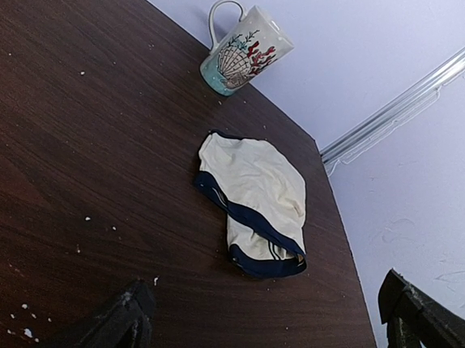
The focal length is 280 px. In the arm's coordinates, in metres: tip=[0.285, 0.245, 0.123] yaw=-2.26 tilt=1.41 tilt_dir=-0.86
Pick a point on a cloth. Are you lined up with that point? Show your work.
Cloth: pixel (245, 176)
Spot straight below the gripper: (141, 334)
Gap right in the picture ≈ 0.068 m
Gap up in the picture ≈ 0.201 m
Picture right, in the arm's axes = (cos(yaw), sin(yaw)) = (cos(-2.26), sin(-2.26)) = (-0.636, -0.772)
Picture up, in the arm's axes = (-sin(yaw), cos(yaw)) = (0.772, -0.636)
Move = gap right × picture right + gap up × picture up = 0.068 × (-0.636, -0.772) + 0.201 × (0.772, -0.636) = (0.112, -0.180) m
Target = tip + move = (0.285, 0.245) + (0.112, -0.180) = (0.397, 0.065) m
Length of the move = √(0.112² + (-0.180)²) = 0.212 m
Lined up (within 0.02 m)? 0.212 ≥ 0.02, so no
